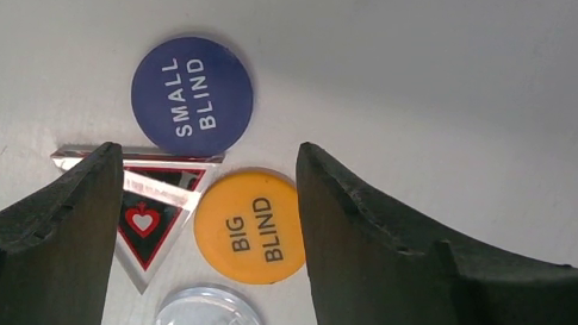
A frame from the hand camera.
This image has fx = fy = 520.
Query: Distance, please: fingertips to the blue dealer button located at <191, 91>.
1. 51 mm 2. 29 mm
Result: 1. 51 mm
